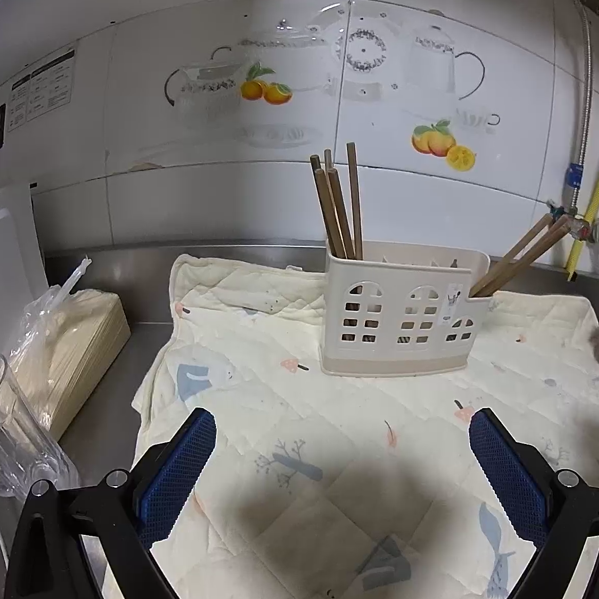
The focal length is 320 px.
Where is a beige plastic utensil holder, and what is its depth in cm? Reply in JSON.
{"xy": [400, 313], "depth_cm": 32.5}
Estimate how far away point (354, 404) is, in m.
0.327
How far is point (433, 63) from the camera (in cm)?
30.1
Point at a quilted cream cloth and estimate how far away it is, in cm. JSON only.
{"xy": [343, 521], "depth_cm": 21.3}
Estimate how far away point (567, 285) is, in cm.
48.4
